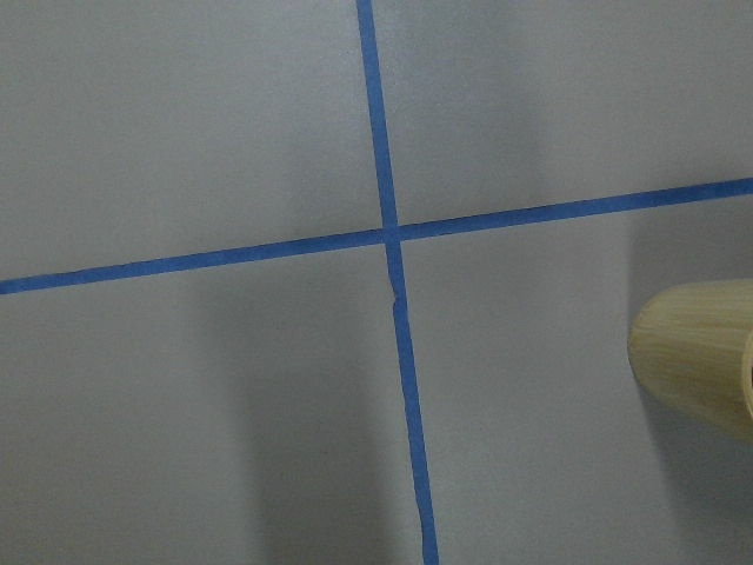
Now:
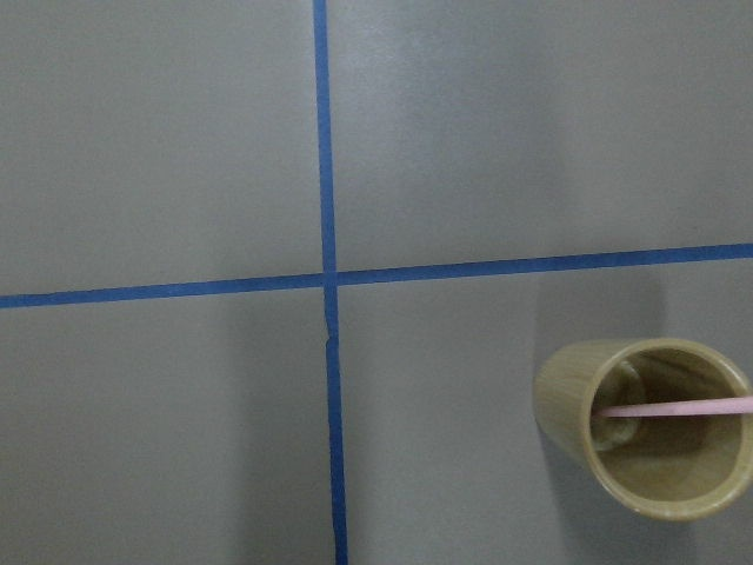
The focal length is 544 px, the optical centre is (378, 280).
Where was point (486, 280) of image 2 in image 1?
[569, 223]
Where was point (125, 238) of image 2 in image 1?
[154, 204]
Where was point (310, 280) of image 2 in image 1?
[369, 237]
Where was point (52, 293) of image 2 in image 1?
[77, 272]
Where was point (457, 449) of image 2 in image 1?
[547, 411]
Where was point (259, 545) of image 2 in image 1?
[336, 530]
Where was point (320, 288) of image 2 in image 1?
[381, 246]
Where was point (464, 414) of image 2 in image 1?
[553, 374]
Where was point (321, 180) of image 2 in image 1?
[373, 122]
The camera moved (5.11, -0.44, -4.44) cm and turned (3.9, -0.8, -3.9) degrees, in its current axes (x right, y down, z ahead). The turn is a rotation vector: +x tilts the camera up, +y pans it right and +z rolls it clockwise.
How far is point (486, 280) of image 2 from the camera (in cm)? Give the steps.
Match in image 1: (569, 223)
Lens distortion: small
Corrected for the turn = (569, 223) rotated by (-3.9, 0.8, 3.9) degrees = (579, 273)
Disparity in x = 579 - 486 = 93 px
Pixels from centre = 579 - 378 = 201 px
Depth = (focal length * move right - pixels from centre * move ahead) / disparity = (544 * 5.11 - 201 * (-4.44)) / 93 = (2779.84 - (-892.44)) / 93 = 3672.28 / 93 = 39.5 cm
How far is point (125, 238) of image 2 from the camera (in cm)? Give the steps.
Match in image 1: (154, 204)
Lens distortion: small
Corrected for the turn = (154, 204) rotated by (-3.9, 0.8, 3.9) degrees = (169, 227)
Disparity in x = 169 - 125 = 44 px
Pixels from centre = 169 - 378 = -209 px
Depth = (focal length * move right - pixels from centre * move ahead) / disparity = (544 * 5.11 - (-209) * (-4.44)) / 44 = (2779.84 - 927.96) / 44 = 1851.88 / 44 = 42.1 cm
